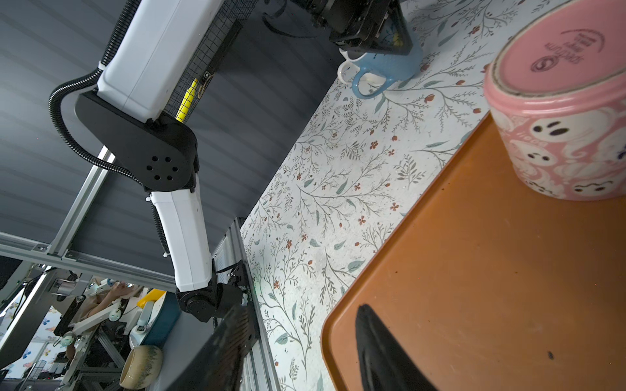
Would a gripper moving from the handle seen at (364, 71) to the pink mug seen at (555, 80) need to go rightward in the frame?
yes
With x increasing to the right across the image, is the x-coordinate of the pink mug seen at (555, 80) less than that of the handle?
no
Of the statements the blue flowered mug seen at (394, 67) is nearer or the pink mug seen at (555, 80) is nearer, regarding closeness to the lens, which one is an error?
the blue flowered mug is nearer
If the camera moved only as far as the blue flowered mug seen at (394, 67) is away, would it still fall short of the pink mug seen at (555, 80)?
no
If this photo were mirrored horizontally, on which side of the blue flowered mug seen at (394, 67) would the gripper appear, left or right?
right
